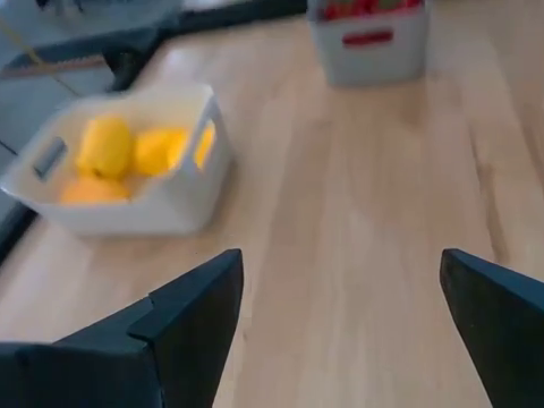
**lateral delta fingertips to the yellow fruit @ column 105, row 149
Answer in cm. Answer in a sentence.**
The lateral offset of the yellow fruit @ column 105, row 149 from the gripper fingertips is 21.6 cm to the left.

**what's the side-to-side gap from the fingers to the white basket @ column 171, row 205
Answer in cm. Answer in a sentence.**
The lateral offset of the white basket @ column 171, row 205 from the gripper fingertips is 13.3 cm to the left.

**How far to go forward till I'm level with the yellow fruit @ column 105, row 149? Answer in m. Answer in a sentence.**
The forward distance from the fingertips along the gripper's pointing direction to the yellow fruit @ column 105, row 149 is 0.269 m.

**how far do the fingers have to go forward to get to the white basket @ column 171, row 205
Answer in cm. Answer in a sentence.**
For the fingertips to be even with the white basket @ column 171, row 205, the arm must advance 20.9 cm.

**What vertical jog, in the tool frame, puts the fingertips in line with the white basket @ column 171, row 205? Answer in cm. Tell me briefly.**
Shift 5.4 cm down.

